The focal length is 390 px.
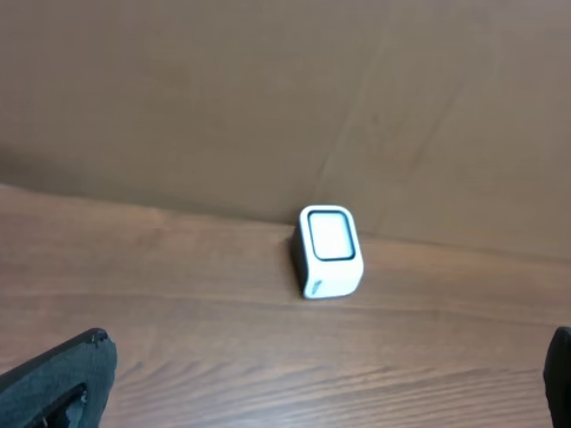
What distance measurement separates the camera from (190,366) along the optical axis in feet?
1.560

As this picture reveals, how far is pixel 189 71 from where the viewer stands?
50.0cm

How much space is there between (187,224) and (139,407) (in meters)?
0.279

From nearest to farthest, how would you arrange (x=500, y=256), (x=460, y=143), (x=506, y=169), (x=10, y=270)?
(x=10, y=270) → (x=460, y=143) → (x=506, y=169) → (x=500, y=256)

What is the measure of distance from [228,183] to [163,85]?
17.8 cm

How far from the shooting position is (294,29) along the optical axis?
462 mm

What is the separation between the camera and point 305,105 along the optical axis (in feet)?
1.747

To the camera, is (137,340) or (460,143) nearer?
(137,340)

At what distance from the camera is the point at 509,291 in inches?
27.88

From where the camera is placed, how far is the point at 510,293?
705mm

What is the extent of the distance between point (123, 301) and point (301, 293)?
0.245 metres

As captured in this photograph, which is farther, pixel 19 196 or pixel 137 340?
pixel 19 196

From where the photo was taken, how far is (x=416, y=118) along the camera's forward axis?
55.1 cm

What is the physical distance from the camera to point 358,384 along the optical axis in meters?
0.508

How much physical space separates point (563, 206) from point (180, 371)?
72.3 cm

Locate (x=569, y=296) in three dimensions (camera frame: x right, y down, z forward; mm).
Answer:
(584, 170, 741)

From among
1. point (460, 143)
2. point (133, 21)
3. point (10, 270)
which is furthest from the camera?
point (460, 143)

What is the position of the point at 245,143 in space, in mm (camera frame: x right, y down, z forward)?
(-57, -104, 576)

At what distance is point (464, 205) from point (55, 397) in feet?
2.331

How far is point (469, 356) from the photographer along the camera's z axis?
1.906ft

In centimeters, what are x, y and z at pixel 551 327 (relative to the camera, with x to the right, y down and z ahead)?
(49.1, 21.0, 66.8)

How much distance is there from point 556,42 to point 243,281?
0.538m

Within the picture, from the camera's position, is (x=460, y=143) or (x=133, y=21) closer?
(x=133, y=21)
